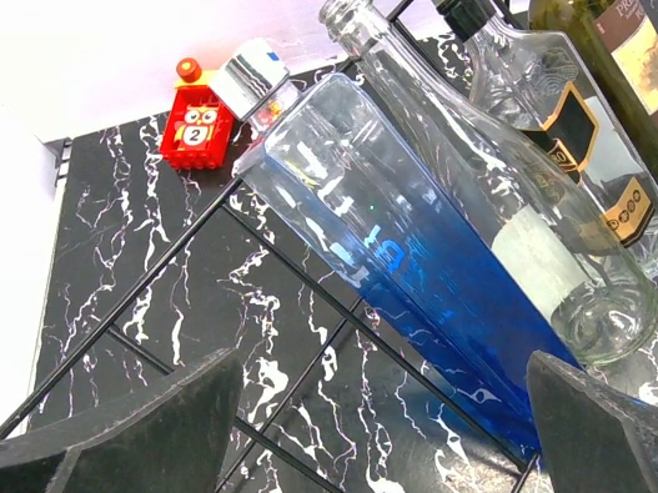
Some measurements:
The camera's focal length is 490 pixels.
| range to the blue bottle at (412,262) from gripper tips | 4.5 in |
